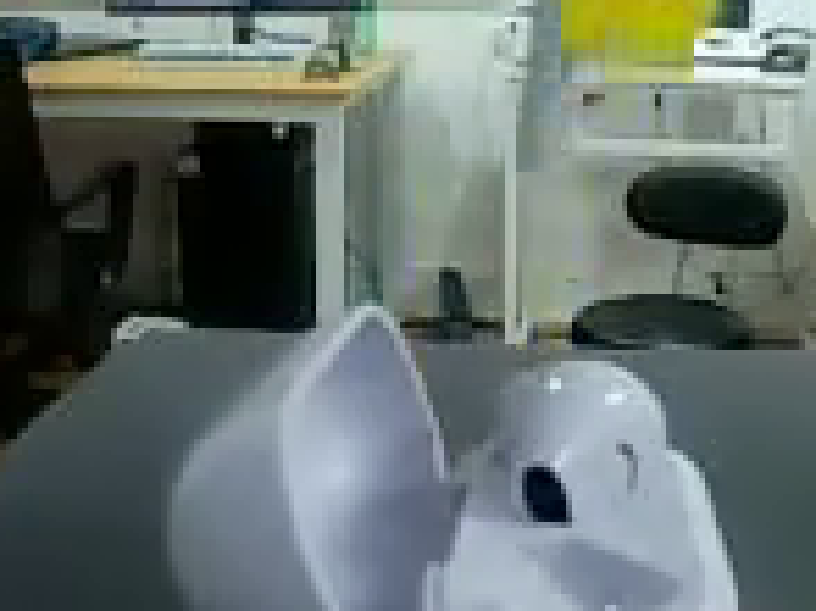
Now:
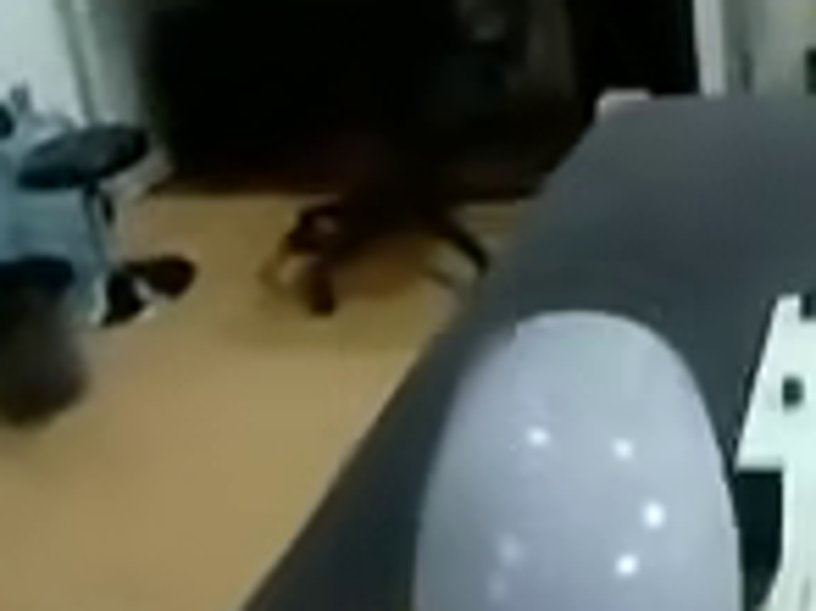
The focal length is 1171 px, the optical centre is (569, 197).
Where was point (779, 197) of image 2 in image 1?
hidden
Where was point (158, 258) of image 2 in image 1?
out of view
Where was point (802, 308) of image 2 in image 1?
out of view
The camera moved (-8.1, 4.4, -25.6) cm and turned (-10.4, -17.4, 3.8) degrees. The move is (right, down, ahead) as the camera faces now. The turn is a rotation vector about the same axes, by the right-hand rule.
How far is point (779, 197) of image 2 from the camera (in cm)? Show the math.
In image 1: hidden, so can't triangulate
Depth ~ 76.2 cm
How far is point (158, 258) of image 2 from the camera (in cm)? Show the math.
In image 1: out of view, so can't triangulate
Depth ~ 271.0 cm
